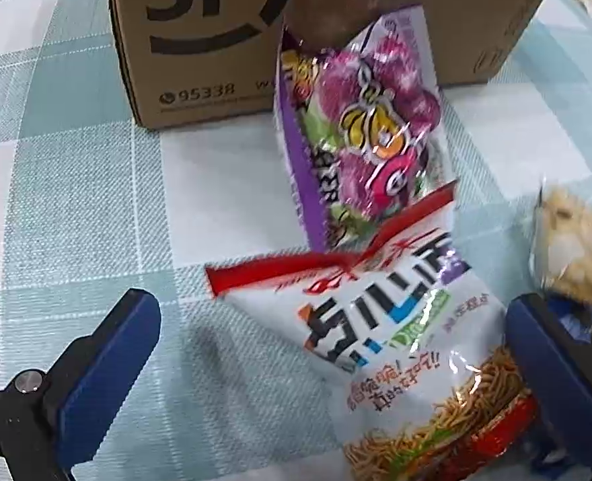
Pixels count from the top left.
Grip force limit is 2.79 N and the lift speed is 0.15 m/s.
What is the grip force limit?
2.79 N
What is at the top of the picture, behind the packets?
A brown cardboard box
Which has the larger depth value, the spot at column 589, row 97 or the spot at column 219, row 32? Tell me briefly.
Probably the spot at column 589, row 97.
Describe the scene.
Several snack packets and a cardboard box sit on a checked cloth in pale green and white. A white and red packet with noodles pictured on it lies between two dark gripper fingers with blue pads. A purple packet leans against the box, and a clear pack with pale contents is partly visible at the right.
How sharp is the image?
It is a little soft and grainy, though the main shapes and colours are clear.
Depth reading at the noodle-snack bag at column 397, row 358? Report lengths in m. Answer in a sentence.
The camera is 0.11 meters from the noodle-snack bag at column 397, row 358.
